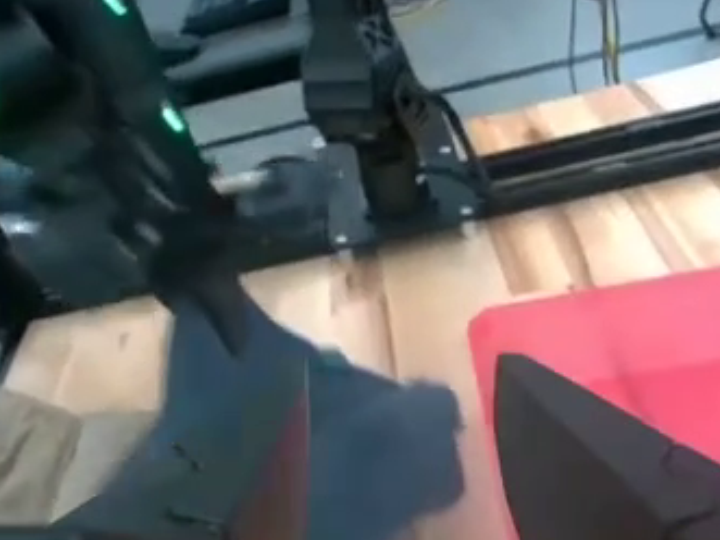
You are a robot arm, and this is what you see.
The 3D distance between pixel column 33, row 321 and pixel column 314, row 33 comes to 37.5 cm.
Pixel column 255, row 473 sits 6.6 cm from the camera.
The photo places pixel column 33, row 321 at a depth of 64.9 cm.
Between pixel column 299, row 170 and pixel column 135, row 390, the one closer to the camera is pixel column 299, row 170.
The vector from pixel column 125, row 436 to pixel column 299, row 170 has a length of 22.0 cm.
